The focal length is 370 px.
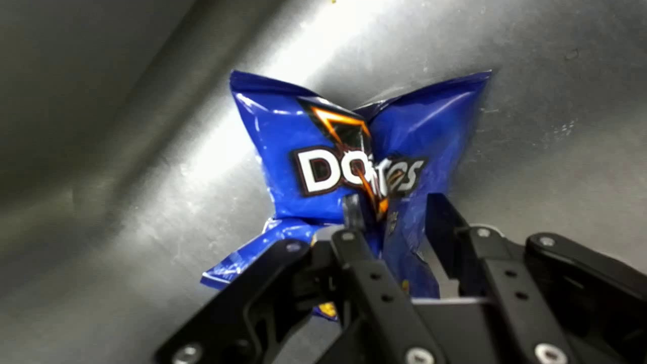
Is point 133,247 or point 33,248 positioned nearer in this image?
point 33,248

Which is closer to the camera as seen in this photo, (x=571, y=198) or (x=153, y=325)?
(x=571, y=198)

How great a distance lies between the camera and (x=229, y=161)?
0.233 m

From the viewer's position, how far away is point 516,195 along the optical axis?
0.209 meters

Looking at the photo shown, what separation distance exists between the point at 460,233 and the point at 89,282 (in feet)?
0.703

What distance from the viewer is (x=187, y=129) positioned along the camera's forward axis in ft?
0.753

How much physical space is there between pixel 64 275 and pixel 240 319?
0.589ft

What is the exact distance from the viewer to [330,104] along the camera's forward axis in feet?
0.531

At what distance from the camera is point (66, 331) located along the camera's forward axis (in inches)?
7.74

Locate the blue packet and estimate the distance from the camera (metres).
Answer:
[308, 126], 0.162 metres

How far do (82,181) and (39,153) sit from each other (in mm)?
51

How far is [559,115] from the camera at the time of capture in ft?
0.627

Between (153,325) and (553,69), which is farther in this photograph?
(153,325)

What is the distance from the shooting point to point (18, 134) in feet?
0.521

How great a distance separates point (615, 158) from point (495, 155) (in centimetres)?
5.9

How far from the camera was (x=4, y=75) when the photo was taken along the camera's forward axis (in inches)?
5.07

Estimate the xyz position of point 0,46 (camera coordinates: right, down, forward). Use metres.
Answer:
(-0.105, -0.042, 0.119)

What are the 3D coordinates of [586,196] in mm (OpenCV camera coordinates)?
(142, 10, 202)
